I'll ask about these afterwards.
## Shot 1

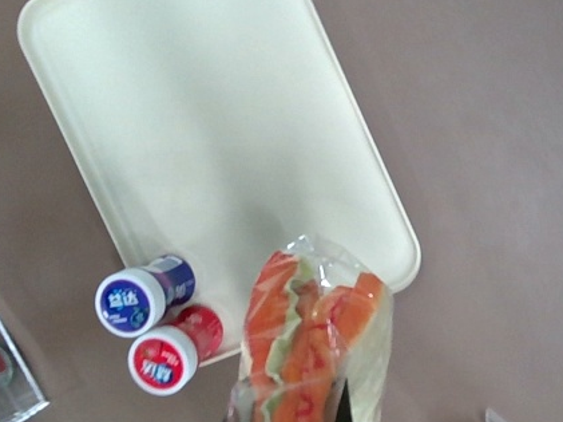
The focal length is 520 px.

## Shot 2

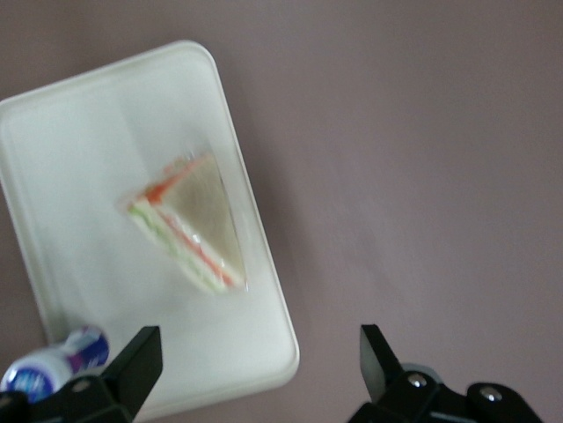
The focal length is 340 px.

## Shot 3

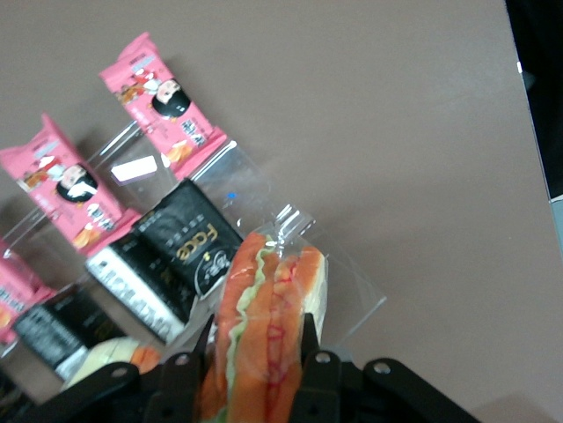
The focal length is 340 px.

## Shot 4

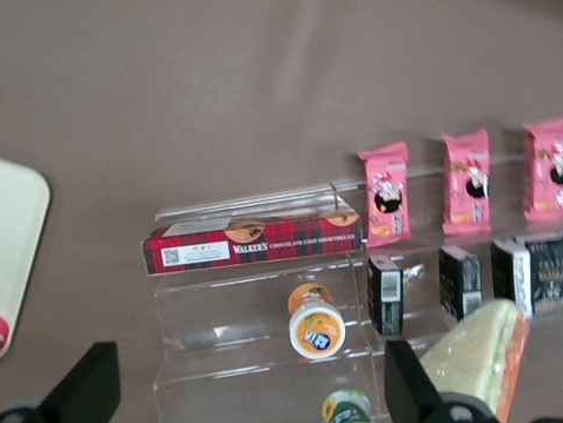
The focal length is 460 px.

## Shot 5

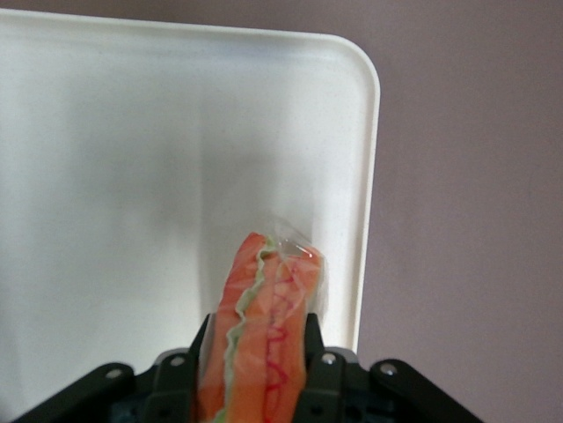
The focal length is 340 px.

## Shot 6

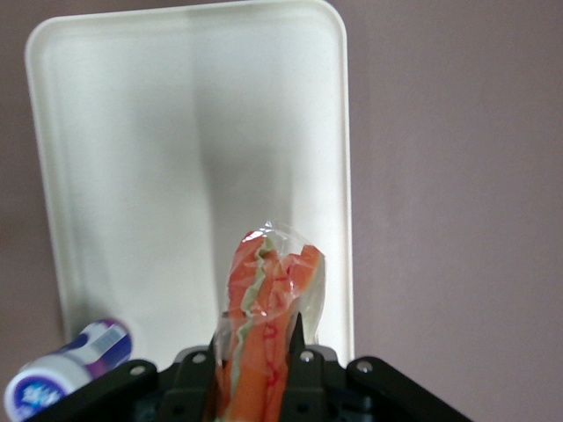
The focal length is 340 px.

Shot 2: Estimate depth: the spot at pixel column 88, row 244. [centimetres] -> ~38.0 centimetres
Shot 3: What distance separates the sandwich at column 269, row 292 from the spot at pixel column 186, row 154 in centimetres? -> ~18.7 centimetres
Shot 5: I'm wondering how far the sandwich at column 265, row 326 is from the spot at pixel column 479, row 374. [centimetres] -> ~19.4 centimetres
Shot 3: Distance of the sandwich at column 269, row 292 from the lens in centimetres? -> ~14.4 centimetres
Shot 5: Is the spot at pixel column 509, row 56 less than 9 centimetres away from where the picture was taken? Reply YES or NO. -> NO
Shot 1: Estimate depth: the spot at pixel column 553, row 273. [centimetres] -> ~42.1 centimetres
